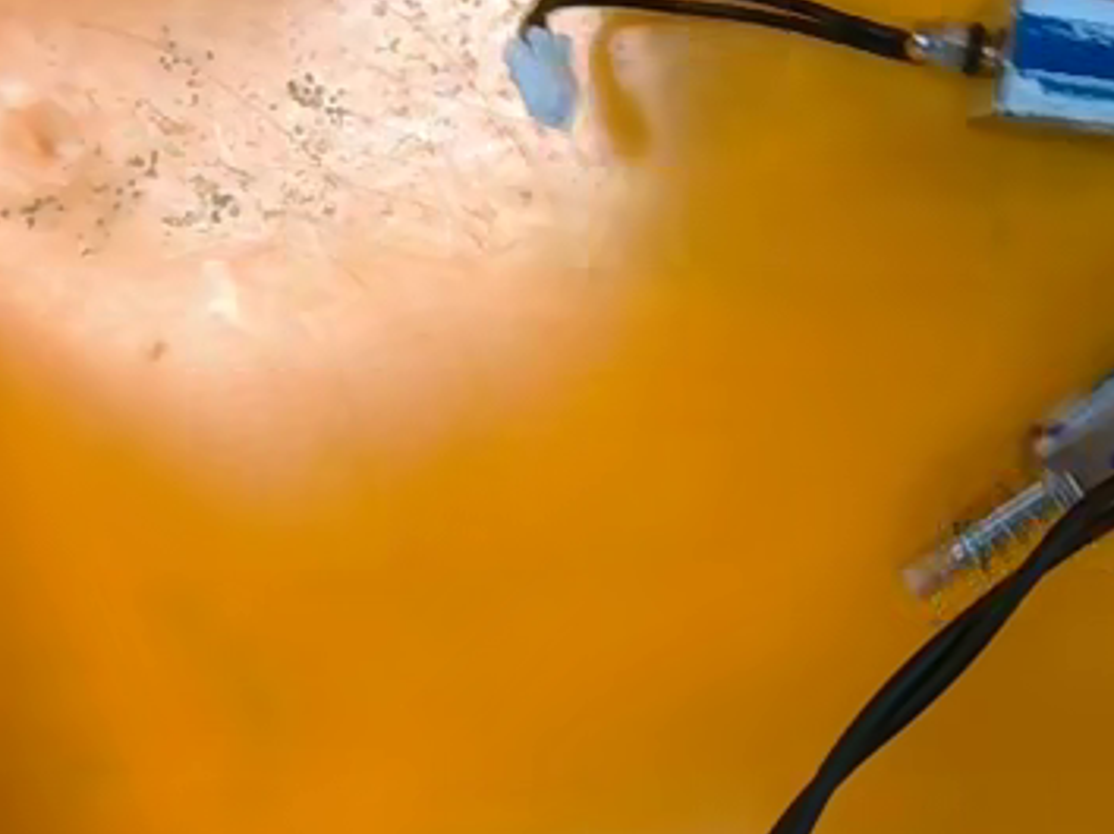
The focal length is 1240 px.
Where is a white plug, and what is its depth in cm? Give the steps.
Position in the image: (542, 70)
Edges: (534, 26), (550, 125)
Span in the image = √((550 − 534)² + (125 − 26)²) = 100 px
Actual span ≈ 1.2 cm
Depth = focal length × actual span ÷ span in the image = 1240 × 1.2 ÷ 100 = 14.9 cm
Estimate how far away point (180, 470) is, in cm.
17.0
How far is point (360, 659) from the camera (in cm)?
17.7
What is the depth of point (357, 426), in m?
0.168
